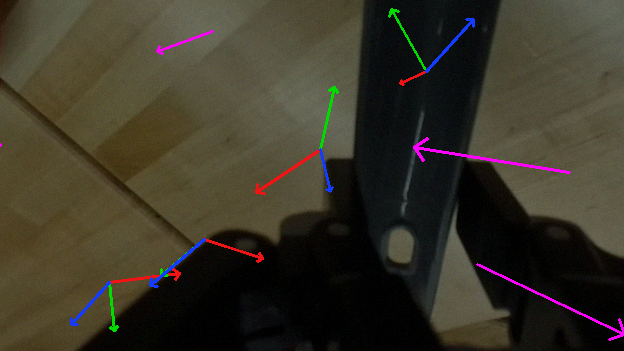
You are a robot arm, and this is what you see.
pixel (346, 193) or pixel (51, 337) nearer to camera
Pixel (346, 193).
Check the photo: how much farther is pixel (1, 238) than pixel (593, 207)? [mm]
About 205 millimeters.
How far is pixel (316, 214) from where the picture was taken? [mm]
About 142 millimeters.
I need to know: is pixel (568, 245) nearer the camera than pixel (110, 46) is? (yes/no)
Yes.
